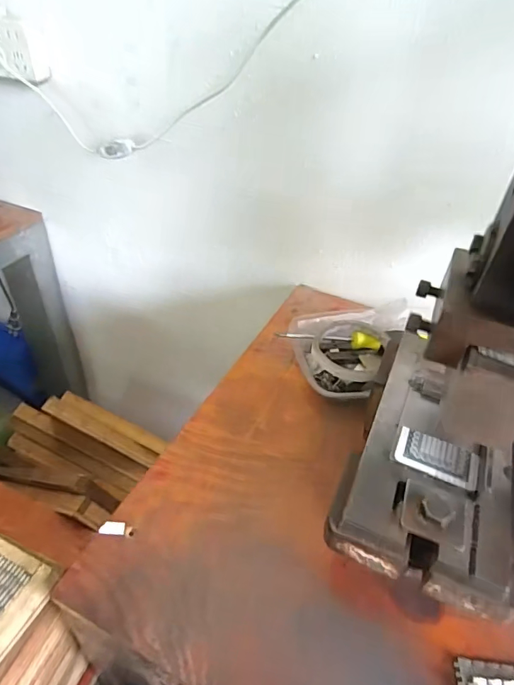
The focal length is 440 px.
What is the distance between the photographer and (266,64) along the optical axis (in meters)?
0.522

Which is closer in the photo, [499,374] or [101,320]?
[499,374]

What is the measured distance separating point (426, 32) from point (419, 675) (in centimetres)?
56.1

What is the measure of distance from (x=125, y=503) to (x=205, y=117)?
49.8cm

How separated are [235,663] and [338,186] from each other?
536mm

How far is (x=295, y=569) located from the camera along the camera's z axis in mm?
353

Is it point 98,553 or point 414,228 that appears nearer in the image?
point 98,553

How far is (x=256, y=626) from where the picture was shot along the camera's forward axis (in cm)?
32.5

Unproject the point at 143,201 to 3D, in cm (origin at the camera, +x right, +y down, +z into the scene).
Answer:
(-19.3, -24.2, 75.7)

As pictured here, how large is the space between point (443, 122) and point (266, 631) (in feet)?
1.709

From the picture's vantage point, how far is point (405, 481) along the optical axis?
0.308m

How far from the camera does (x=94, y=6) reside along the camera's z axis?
22.79 inches

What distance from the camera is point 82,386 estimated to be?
1.104m

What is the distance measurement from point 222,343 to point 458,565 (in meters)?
0.629

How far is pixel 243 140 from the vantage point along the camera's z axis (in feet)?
2.007

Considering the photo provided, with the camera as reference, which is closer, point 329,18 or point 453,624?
point 453,624

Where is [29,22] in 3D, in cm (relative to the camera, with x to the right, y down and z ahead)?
(-31.2, -43.9, 60.8)

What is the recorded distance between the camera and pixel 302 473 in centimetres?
42.1

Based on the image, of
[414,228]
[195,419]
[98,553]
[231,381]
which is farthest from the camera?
[414,228]

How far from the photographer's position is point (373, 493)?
0.302 metres

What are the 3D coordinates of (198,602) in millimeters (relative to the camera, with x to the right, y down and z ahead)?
(-44, 195, 331)

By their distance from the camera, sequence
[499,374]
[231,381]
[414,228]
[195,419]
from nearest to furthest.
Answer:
[499,374], [195,419], [231,381], [414,228]

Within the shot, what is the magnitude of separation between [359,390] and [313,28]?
395 mm
